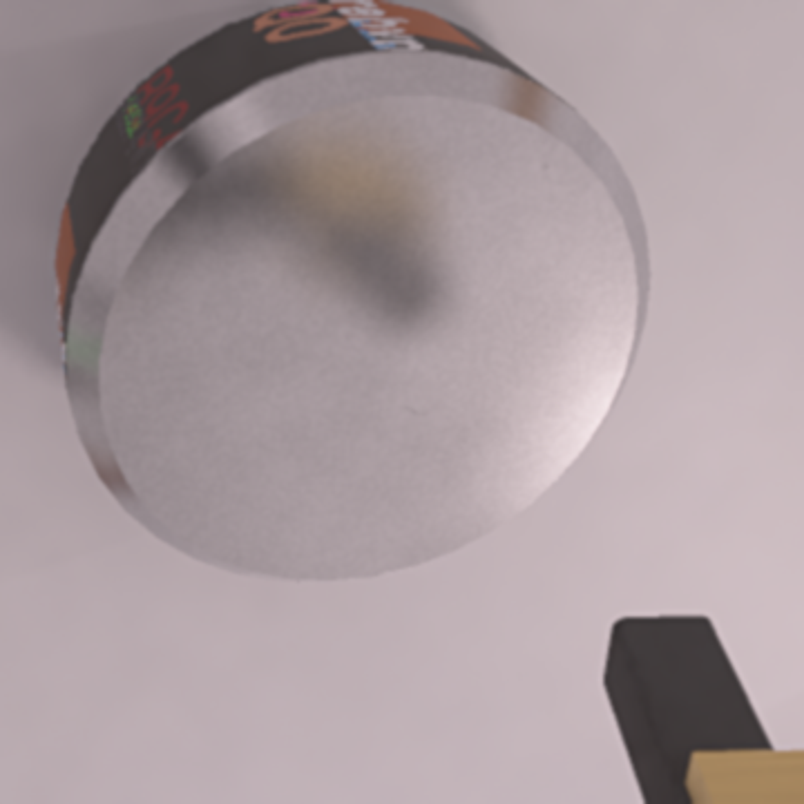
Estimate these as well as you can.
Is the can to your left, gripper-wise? no
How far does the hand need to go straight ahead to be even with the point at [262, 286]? 3.2 cm
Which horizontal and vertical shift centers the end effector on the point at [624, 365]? right 5.9 cm, then up 1.4 cm
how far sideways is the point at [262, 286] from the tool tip right 0.6 cm
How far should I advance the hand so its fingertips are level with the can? 3.5 cm
